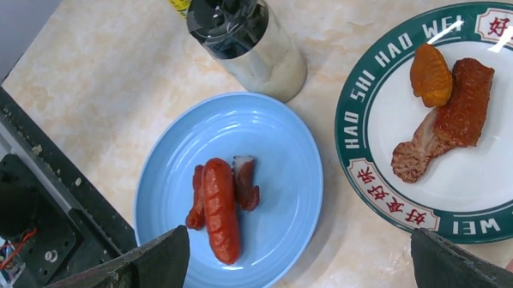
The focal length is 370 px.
The approach-axis offset between the TCP and the blue plate near column 239, row 123 is 8 inches.
The lateral move that lines the hand up with the green-rimmed plate near column 497, row 188 is 6 inches right.
The separation between the fingertips and the dark-lidded jar measures 8 inches.
Along where the gripper points, the separation between its tips and the green-rimmed plate near column 497, row 188 is 4 inches.
In this image, the blue plate near column 239, row 123 sits on the gripper's left.
